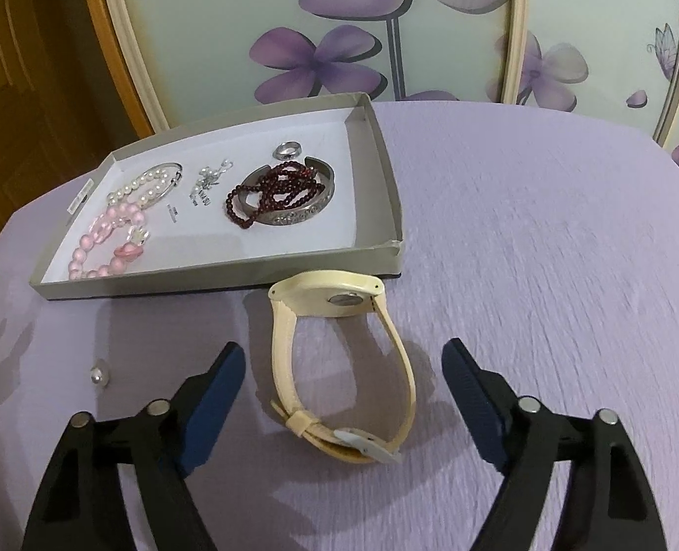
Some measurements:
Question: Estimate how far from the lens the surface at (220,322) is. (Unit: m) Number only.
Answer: 0.151

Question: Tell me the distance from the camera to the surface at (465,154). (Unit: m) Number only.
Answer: 0.215

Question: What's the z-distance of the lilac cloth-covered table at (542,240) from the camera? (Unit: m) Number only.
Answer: 0.159

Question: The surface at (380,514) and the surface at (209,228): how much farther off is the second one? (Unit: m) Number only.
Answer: 0.101

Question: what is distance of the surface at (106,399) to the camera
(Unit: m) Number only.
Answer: 0.126

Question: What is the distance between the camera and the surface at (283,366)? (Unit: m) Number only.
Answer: 0.114

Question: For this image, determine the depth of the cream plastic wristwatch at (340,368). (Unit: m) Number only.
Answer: 0.131

